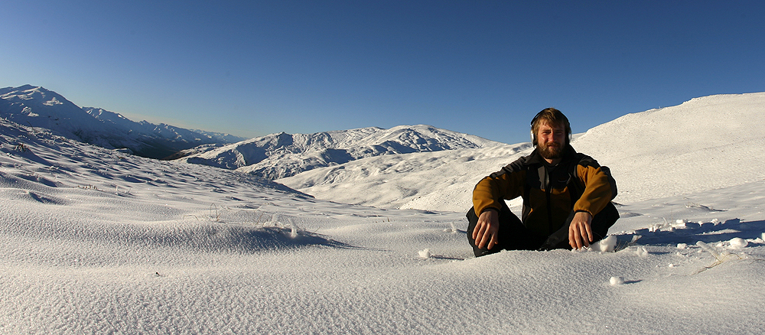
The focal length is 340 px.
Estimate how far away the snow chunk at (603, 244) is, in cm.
171.4
